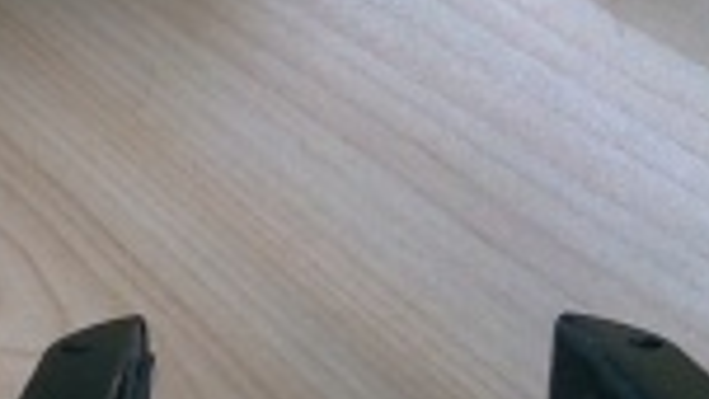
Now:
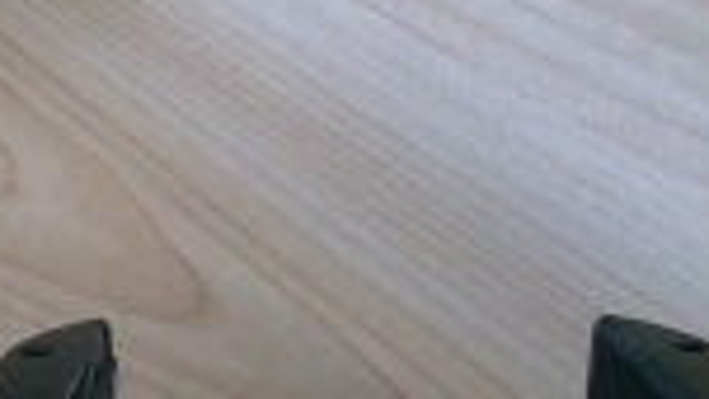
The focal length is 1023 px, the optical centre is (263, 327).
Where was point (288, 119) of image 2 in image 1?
[337, 301]
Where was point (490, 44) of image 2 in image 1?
[540, 244]
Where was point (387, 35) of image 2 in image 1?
[440, 226]
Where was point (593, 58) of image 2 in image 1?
[639, 267]
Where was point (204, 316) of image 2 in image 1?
out of view
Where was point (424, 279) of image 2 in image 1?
out of view
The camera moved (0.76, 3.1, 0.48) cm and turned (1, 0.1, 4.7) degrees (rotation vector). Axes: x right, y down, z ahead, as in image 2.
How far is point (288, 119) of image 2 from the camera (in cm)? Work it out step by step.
In image 1: (337, 301)
Lens distortion: small
Corrected for the turn = (337, 301) rotated by (-1, -0.1, -4.7) degrees = (334, 313)
Parallax in y = 313 - 119 = 194 px
Pixels from centre = 313 - 327 = -14 px
Depth = (focal length * move down - pixels from centre * move ahead) / parallax = (1023 * 3.1 - (-14) * 0.48) / 194 = (3171.3 - (-6.72)) / 194 = 3178.02 / 194 = 16.4 cm
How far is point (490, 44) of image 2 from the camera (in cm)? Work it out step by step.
In image 1: (540, 244)
Lens distortion: small
Corrected for the turn = (540, 244) rotated by (-1, -0.1, -4.7) degrees = (531, 240)
Parallax in y = 240 - 44 = 196 px
Pixels from centre = 240 - 327 = -87 px
Depth = (focal length * move down - pixels from centre * move ahead) / parallax = (1023 * 3.1 - (-87) * 0.48) / 196 = (3171.3 - (-41.76)) / 196 = 3213.06 / 196 = 16.4 cm
